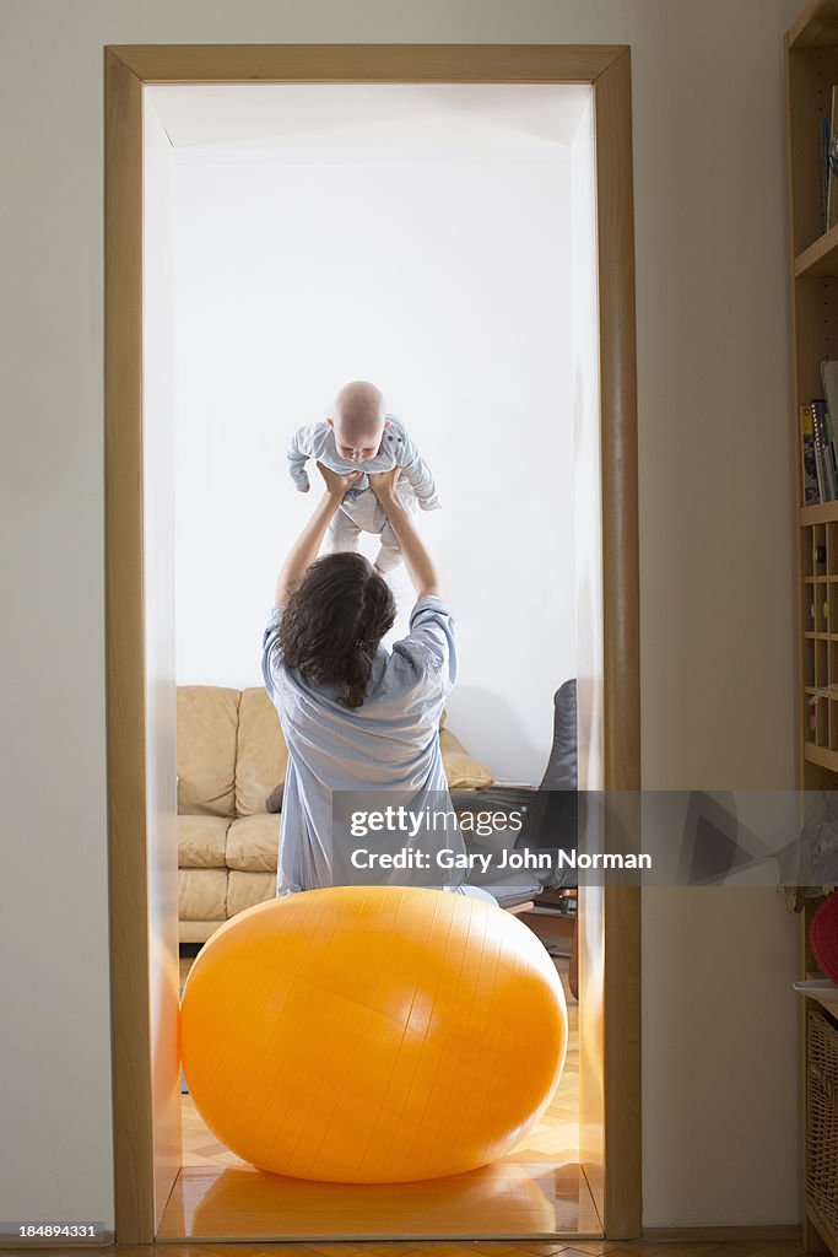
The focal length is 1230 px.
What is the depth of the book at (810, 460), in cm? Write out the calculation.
Endpoints: (807, 405), (812, 505)
Actual size ≈ 19.0 cm
Apparent size = sqrt((812 - 807)^2 + (505 - 405)^2) = 100 px
Distance = focal length * actual size / apparent size = 1230 * 19.0 / 100 = 233.7 cm
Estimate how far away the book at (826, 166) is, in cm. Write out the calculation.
Endpoints: (827, 117), (826, 229)
Actual size ≈ 21.0 cm
Apparent size = sqrt((827 - 826)^2 + (229 - 117)^2) = 112 px
Distance = focal length * actual size / apparent size = 1230 * 21.0 / 112 = 230.6 cm
